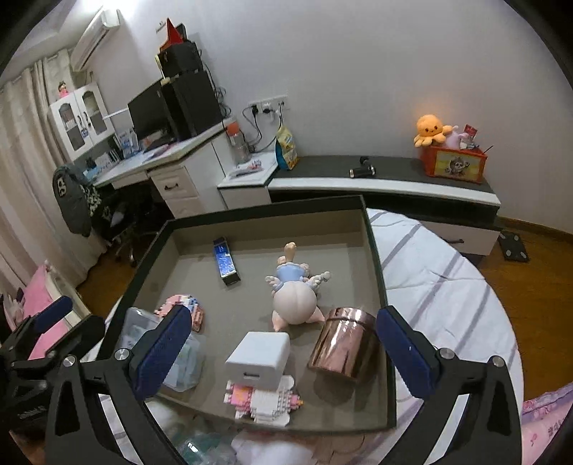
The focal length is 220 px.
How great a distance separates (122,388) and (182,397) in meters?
0.172

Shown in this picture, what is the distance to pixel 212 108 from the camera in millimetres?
1069

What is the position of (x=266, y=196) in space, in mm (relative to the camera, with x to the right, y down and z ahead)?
(-79, -248, 1109)

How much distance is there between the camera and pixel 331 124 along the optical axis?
3.494ft

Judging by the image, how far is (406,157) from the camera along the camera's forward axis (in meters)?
1.023

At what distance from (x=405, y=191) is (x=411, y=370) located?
0.924 meters

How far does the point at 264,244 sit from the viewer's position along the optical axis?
0.969ft

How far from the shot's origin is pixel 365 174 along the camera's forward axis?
0.932m

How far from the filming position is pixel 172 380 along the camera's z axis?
5.84 inches

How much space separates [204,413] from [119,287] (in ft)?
6.044

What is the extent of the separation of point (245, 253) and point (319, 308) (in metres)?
0.130

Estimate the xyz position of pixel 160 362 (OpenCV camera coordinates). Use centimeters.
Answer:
(-4.9, 4.7, 7.0)

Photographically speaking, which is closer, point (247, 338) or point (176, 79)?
point (247, 338)

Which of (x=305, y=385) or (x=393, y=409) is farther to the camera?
(x=305, y=385)

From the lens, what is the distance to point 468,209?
72.6 cm

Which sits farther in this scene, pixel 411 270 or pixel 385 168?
pixel 385 168

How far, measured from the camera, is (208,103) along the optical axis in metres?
1.032

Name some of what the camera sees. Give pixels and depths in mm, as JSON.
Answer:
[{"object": "pink-white block model", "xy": [261, 401], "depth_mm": 134}, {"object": "orange toy bin", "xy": [453, 163], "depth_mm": 749}, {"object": "blue carton", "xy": [226, 263], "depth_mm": 267}, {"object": "white charger cube", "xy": [258, 360], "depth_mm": 142}, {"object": "low dark-topped cabinet", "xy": [394, 175], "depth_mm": 908}, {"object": "copper can", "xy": [346, 343], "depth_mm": 143}]
